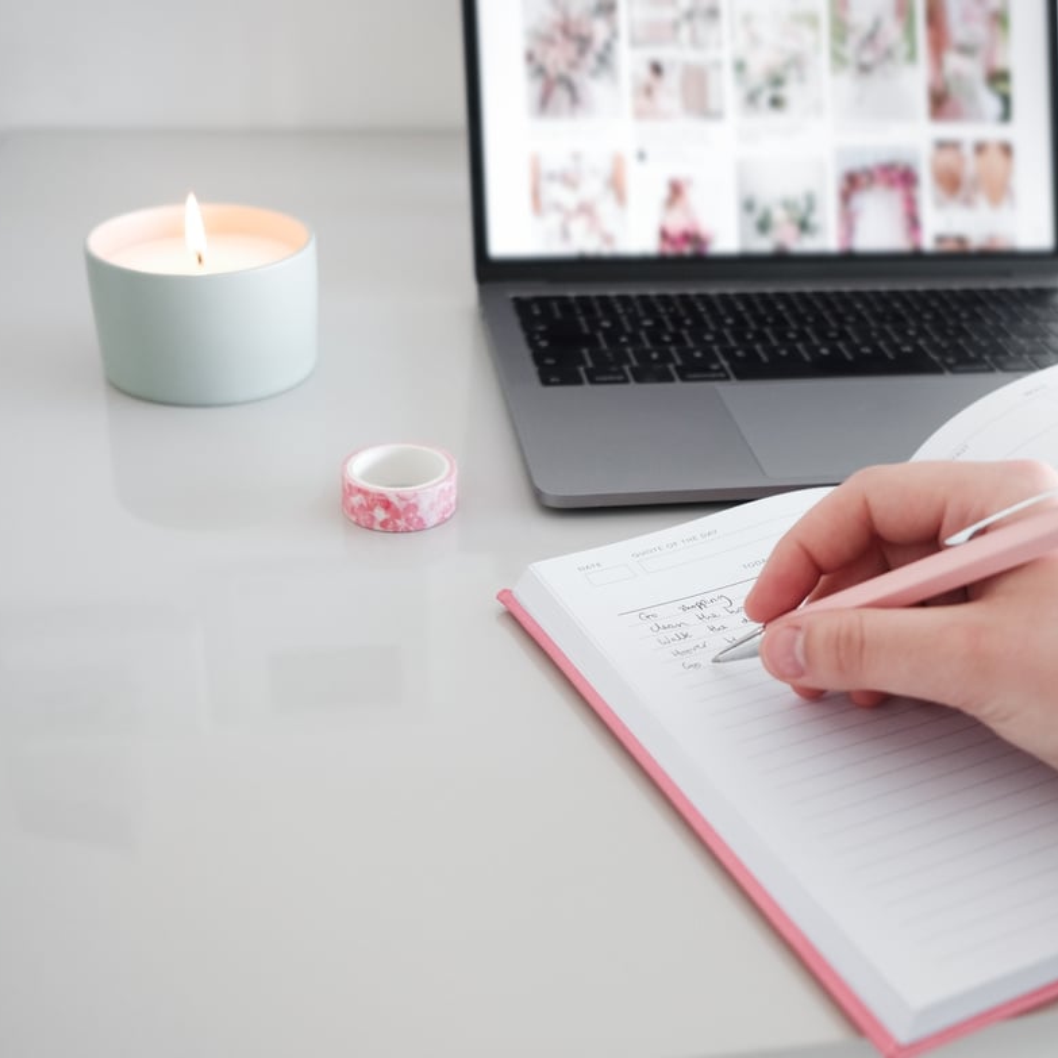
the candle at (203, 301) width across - 82 millimeters
